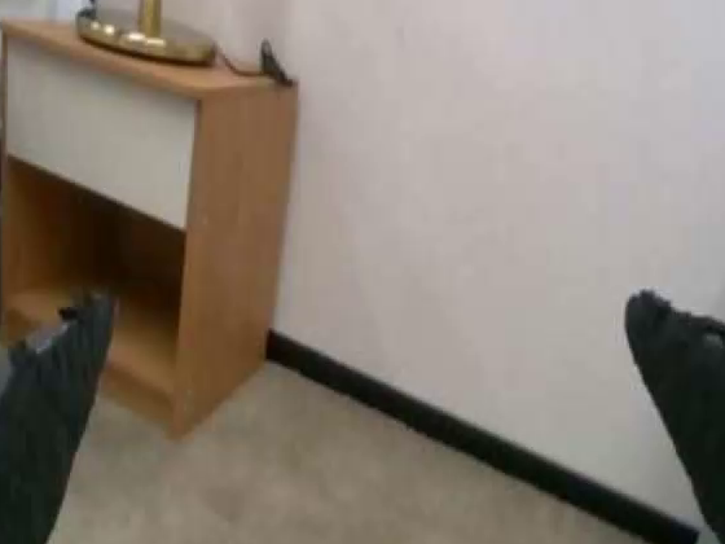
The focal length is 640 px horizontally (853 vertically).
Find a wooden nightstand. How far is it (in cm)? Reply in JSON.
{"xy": [148, 170], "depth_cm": 96.2}
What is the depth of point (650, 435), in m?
1.053
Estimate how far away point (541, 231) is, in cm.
106.9
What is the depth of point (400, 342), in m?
1.206
